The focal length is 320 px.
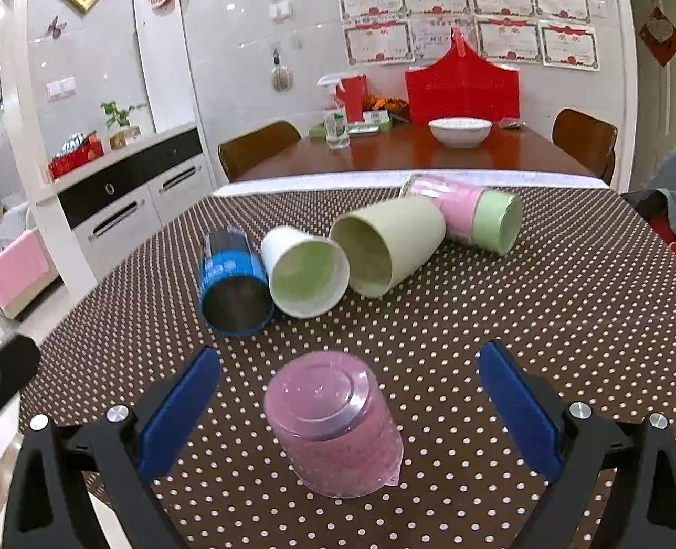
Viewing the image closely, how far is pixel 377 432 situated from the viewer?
13.9cm

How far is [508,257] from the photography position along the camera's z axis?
318 mm

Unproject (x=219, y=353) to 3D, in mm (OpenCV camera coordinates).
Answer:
(-107, 72, 275)

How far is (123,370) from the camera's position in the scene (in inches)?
10.28

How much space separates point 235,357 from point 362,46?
4.331 ft

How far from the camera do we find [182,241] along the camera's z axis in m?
0.491

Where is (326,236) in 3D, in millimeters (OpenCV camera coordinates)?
(-15, -50, 426)

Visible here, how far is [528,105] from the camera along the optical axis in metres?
1.031

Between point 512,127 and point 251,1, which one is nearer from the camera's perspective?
point 512,127

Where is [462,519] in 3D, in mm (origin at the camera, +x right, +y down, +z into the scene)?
(66, 136, 129)

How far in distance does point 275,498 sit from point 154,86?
1983 millimetres

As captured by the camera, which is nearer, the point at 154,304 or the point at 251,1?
the point at 154,304

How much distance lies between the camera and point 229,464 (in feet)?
0.591

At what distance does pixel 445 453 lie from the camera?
0.551 feet

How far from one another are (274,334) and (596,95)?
5.009ft

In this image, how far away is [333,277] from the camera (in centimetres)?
30.2

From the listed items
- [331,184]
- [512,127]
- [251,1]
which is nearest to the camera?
[331,184]

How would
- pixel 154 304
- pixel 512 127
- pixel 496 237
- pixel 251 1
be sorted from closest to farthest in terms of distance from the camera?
1. pixel 496 237
2. pixel 154 304
3. pixel 512 127
4. pixel 251 1

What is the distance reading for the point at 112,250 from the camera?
1.075 metres

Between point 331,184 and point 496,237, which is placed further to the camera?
point 331,184

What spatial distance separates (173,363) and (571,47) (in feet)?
5.202

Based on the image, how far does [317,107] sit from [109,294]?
4.028 ft

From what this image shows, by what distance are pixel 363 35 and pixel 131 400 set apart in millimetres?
1405
